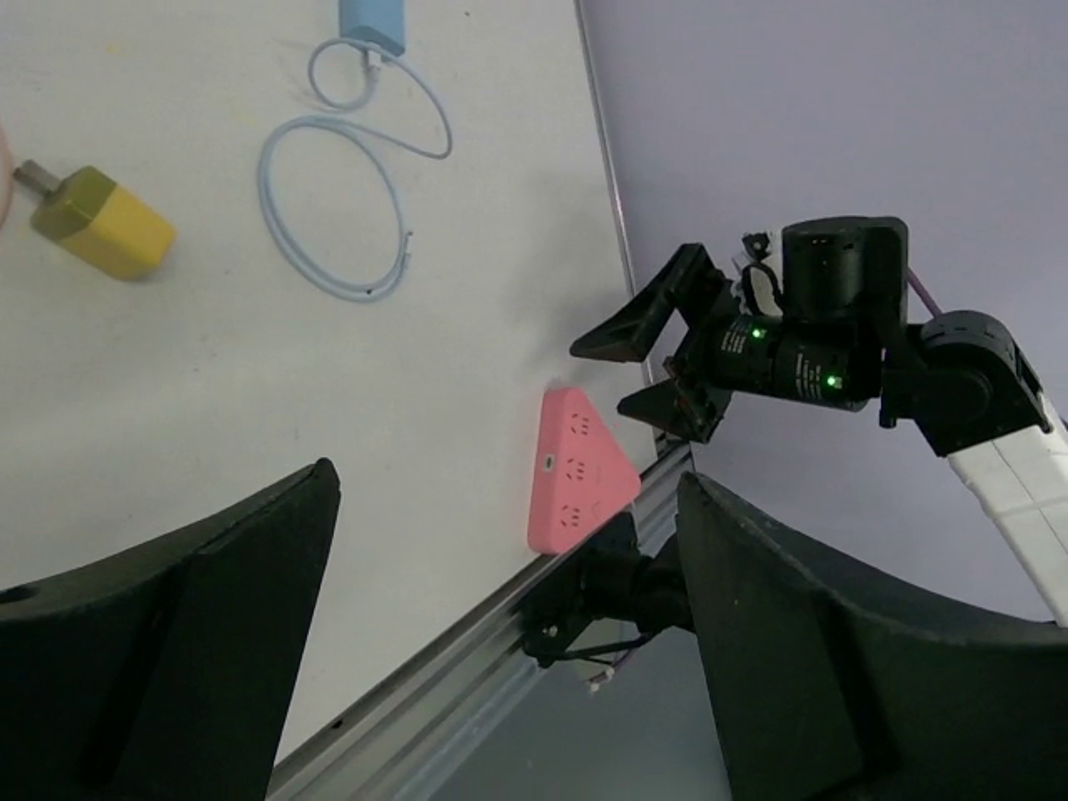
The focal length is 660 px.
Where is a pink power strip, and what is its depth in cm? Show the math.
Position in the image: (588, 479)
Edges: (580, 542), (595, 409)
Apparent size = sqrt((595 - 580)^2 + (542 - 409)^2) = 134 px
Actual size ≈ 12.3 cm
Distance from the camera = focal length * actual size / apparent size = 660 * 12.3 / 134 = 60.6 cm
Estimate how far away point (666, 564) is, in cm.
56.3
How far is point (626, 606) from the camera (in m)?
0.59
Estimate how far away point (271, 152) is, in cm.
39.8
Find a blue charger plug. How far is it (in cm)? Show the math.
Position in the image: (387, 25)
Edges: (339, 28), (404, 28)
Apparent size = 404 - 339 = 65 px
Actual size ≈ 4.5 cm
Distance from the camera = focal length * actual size / apparent size = 660 * 4.5 / 65 = 45.7 cm
